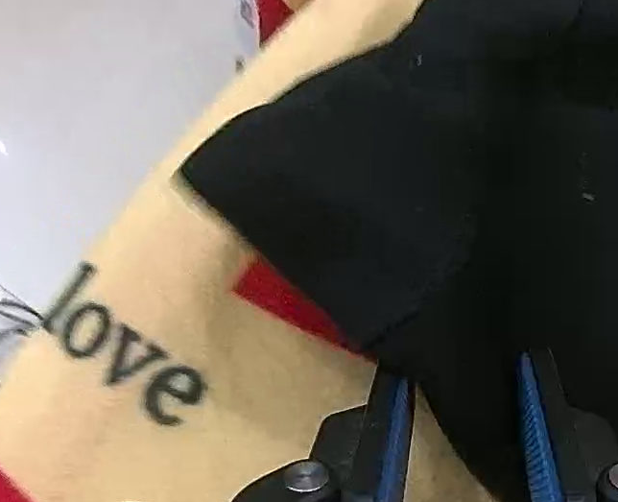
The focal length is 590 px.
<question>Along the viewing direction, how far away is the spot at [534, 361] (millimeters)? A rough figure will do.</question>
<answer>113mm</answer>
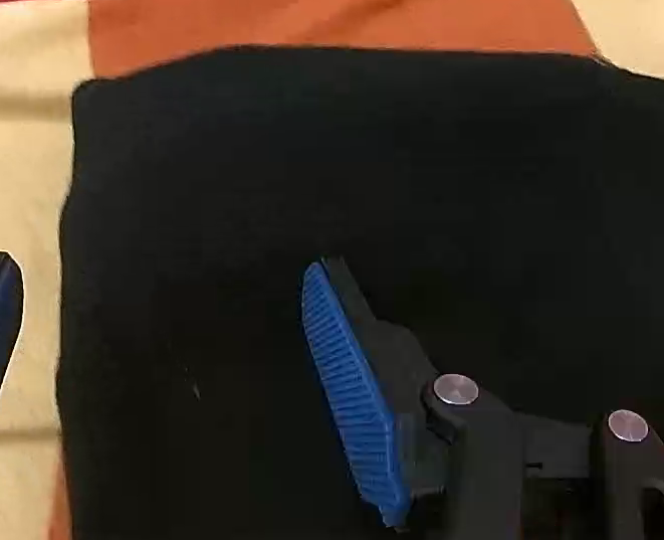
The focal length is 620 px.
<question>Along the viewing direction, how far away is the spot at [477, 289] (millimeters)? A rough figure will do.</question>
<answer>163mm</answer>
